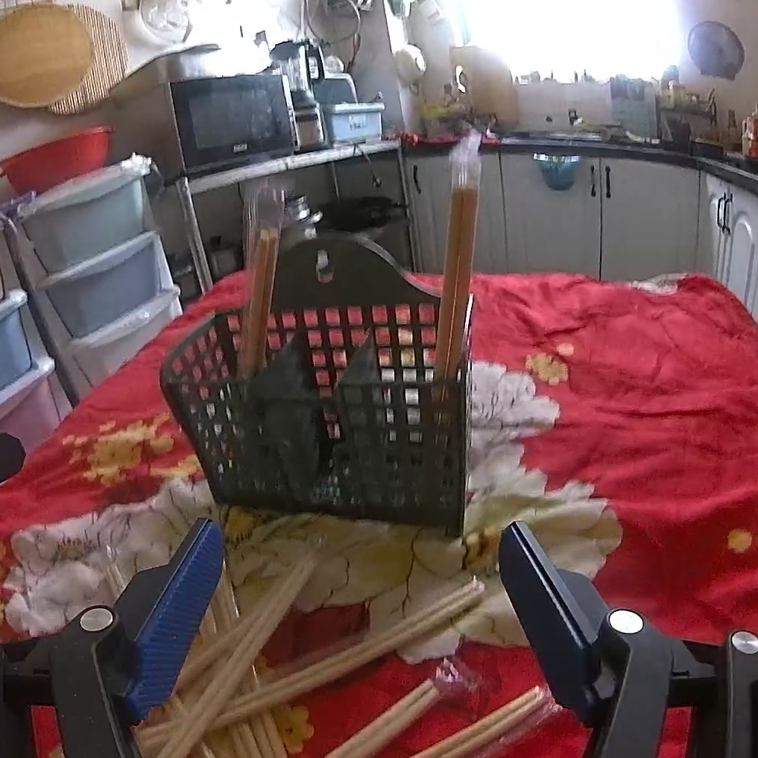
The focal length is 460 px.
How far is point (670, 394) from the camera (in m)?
0.31
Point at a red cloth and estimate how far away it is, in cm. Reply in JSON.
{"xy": [686, 421], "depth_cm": 28.4}
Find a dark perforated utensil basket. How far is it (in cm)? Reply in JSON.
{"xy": [346, 424], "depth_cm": 23.5}
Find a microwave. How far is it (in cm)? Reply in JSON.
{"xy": [197, 125], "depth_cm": 92.2}
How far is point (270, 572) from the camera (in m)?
0.25
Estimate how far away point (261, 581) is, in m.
0.25
